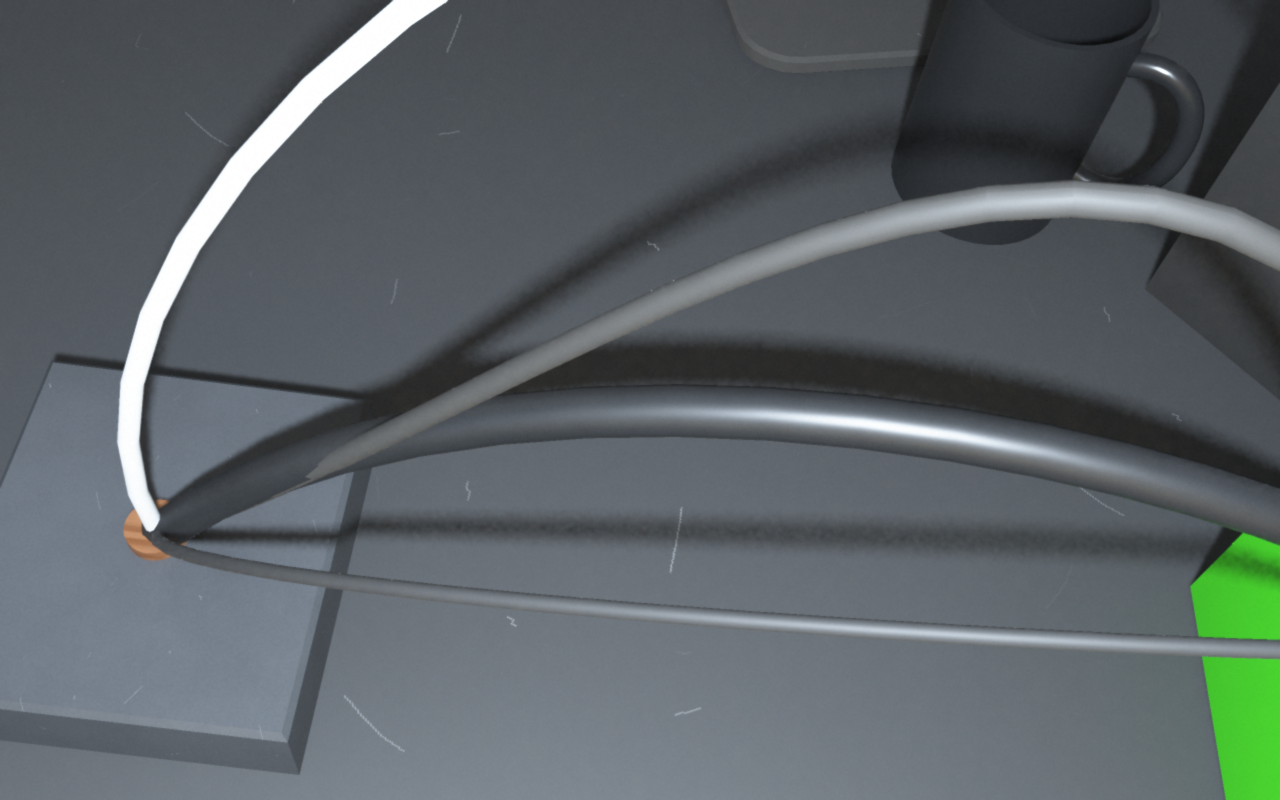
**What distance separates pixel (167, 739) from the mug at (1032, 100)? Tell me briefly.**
The distance separating pixel (167, 739) and the mug at (1032, 100) is roughly 37.8 cm.

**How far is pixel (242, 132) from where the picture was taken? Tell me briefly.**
The distance from the camera to pixel (242, 132) is 56.5 cm.

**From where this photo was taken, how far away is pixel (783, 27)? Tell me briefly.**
The camera is separated from pixel (783, 27) by 62.1 cm.

